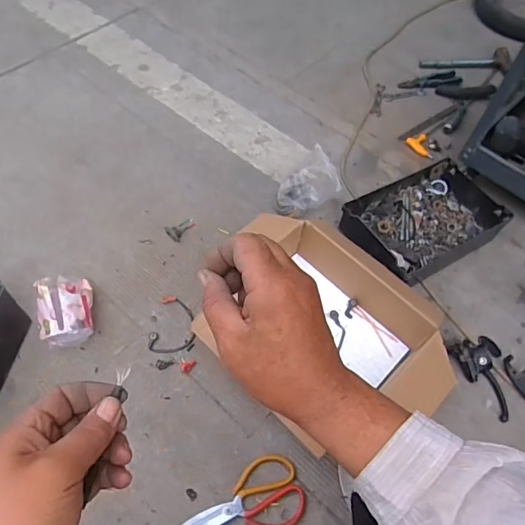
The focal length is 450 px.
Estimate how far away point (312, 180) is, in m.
0.97
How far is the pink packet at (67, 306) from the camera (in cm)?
84.4
